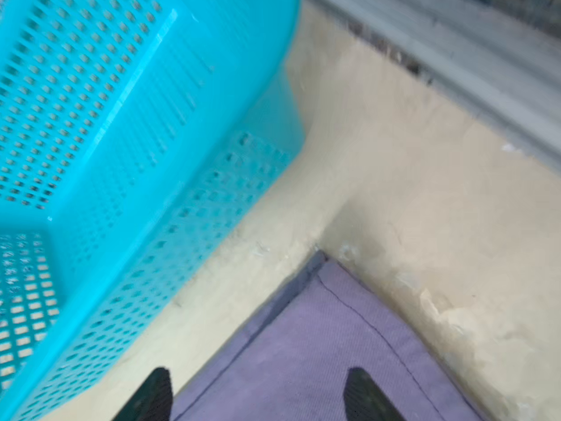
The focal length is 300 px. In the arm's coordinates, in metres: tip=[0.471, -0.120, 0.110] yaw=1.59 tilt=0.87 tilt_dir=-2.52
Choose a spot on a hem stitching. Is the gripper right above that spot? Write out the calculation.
Hem stitching: pixel (368, 319)
Going straight down, the gripper lands at: (346, 343)
Gap right in the image ≈ 0.013 m
Gap up in the image ≈ 0.013 m
Image right, in the arm's axes = (cos(yaw), sin(yaw)) = (cos(1.59), sin(1.59)) = (-0.019, 1.000)
Image up, in the arm's axes = (-sin(yaw), cos(yaw)) = (-1.000, -0.019)
Move = gap right × image right + gap up × image up = 0.013 × (-0.019, 1.000) + 0.013 × (-1.000, -0.019) = (-0.013, 0.013) m
Target = tip + move = (0.471, -0.120) + (-0.013, 0.013) = (0.458, -0.107) m
Length of the move = √((-0.013)² + 0.013²) = 0.018 m
Lined up (within 0.02 m)? 0.018 < 0.02, so yes
